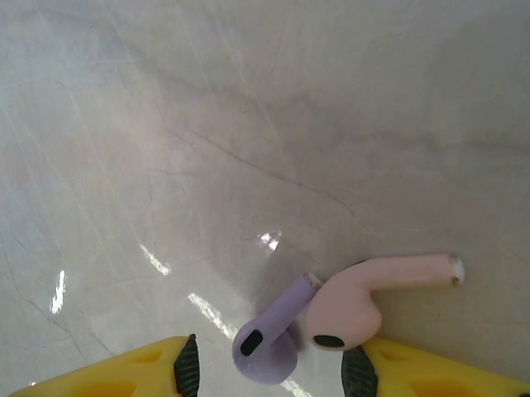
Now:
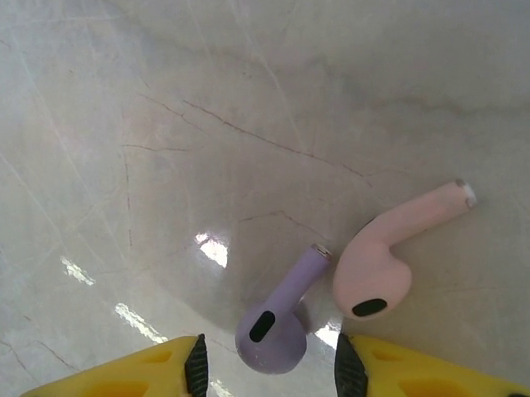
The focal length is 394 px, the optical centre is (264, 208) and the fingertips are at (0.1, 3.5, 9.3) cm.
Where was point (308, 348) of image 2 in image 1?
[298, 364]
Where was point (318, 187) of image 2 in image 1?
[307, 213]
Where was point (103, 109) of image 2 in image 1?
[131, 137]
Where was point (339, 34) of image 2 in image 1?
[317, 73]
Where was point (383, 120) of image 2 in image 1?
[363, 153]
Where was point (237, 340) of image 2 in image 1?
[232, 349]
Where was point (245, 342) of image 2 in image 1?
[237, 353]
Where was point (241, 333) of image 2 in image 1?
[235, 344]
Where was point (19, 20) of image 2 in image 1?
[68, 63]
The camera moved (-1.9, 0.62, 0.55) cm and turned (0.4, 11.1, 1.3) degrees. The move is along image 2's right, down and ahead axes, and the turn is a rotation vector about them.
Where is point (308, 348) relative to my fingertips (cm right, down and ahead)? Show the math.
Same point in image 1: (298, 364)
Lens distortion: small
With the camera's turn undone = (298, 364) rotated by (-0.4, -11.1, -1.3) degrees = (225, 367)
Shift in x = 225 - 308 = -83 px
Pixels from centre = 225 - 264 = -39 px
Depth = (focal length * move right - pixels from centre * move ahead) / shift = (394 * (-1.9) - (-39) * 0.55) / (-83) = (-748.6 - (-21.45)) / (-83) = -727.15 / (-83) = 8.8 cm
Right of the camera = (x - centre x) * depth / focal length = (308 - 264) * 8.8 / 394 = 1.0 cm
Down from the camera = (y - centre y) * depth / focal length = (348 - 208) * 8.8 / 394 = 3.1 cm
Offset = (right, down, depth) - fingertips = (1.0, 3.1, 8.8) - (0.1, 3.5, 9.3) = (0.9, -0.4, -0.5) cm
If I closed now, would that point be between the fingertips? yes
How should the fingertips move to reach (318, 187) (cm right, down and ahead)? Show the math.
Same point in image 1: (307, 213)
Lens distortion: small
With the camera's turn undone = (307, 213) rotated by (-0.4, -11.1, -1.3) degrees = (231, 216)
Shift in x = 231 - 318 = -87 px
Pixels from centre = 231 - 264 = -33 px
Depth = (focal length * move right - pixels from centre * move ahead) / shift = (394 * (-1.9) - (-33) * 0.55) / (-87) = (-748.6 - (-18.15)) / (-87) = -730.45 / (-87) = 8.4 cm
Right of the camera = (x - centre x) * depth / focal length = (318 - 264) * 8.4 / 394 = 1.2 cm
Down from the camera = (y - centre y) * depth / focal length = (187 - 208) * 8.4 / 394 = -0.4 cm
Offset = (right, down, depth) - fingertips = (1.2, -0.4, 8.4) - (0.1, 3.5, 9.3) = (1.1, -3.9, -0.9) cm
If I closed now, would that point be between the fingertips? no
